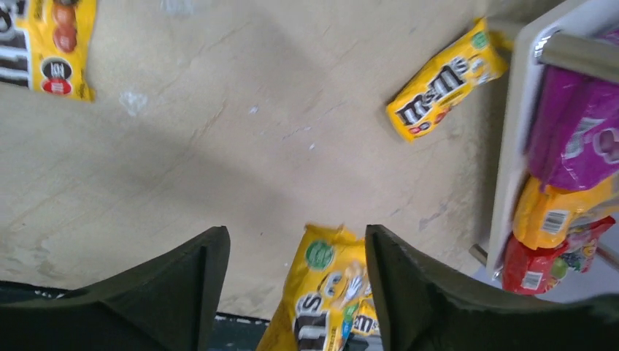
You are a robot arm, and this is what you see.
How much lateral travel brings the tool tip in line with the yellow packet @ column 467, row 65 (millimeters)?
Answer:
Close to 150 mm to the right.
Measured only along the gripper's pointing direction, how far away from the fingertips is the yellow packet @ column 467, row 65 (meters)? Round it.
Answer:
That'd be 0.19 m.
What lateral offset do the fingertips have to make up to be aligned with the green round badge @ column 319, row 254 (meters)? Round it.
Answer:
Roughly 0.01 m to the right for the green round badge @ column 319, row 254.
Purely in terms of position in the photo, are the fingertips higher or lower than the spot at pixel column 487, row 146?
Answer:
In the photo, the fingertips appear lower than the spot at pixel column 487, row 146.
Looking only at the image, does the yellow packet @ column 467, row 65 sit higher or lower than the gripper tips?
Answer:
The yellow packet @ column 467, row 65 is higher in the image.
